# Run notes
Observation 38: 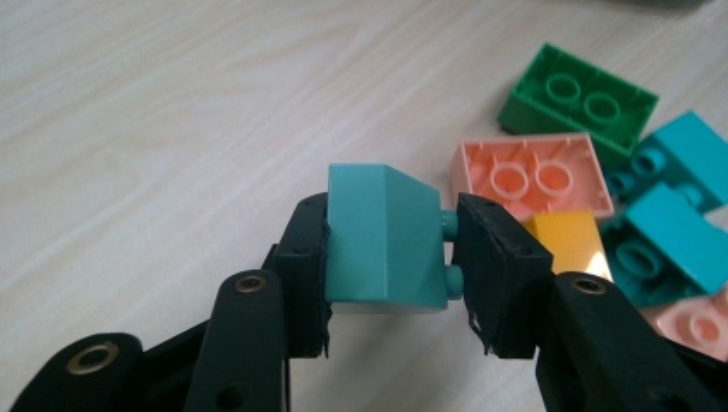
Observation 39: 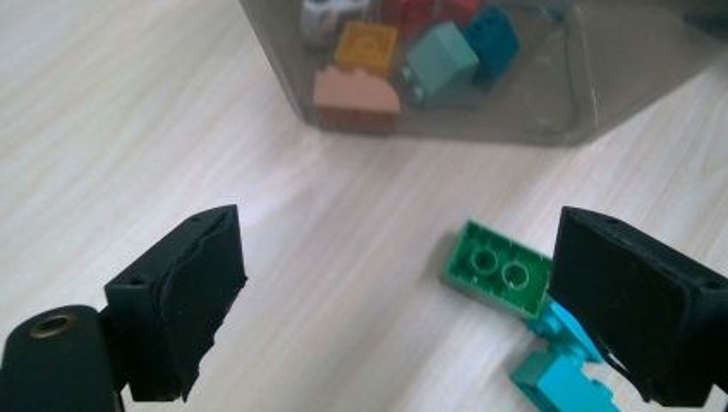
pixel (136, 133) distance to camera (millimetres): 237
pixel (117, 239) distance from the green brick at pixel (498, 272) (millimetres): 212
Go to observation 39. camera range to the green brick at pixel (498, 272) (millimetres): 189
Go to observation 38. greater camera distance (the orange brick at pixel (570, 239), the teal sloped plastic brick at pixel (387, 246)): orange brick
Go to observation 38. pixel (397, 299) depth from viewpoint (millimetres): 82
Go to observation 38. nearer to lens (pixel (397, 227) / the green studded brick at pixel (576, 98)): pixel (397, 227)
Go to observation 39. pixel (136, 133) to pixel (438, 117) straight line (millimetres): 189
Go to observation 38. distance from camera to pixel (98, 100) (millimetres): 173
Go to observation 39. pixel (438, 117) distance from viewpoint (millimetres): 206
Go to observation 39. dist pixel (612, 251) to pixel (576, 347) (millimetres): 116
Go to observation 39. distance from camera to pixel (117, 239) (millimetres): 214
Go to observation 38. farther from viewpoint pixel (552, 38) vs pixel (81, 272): pixel (552, 38)
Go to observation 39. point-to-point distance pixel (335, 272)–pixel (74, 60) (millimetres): 236
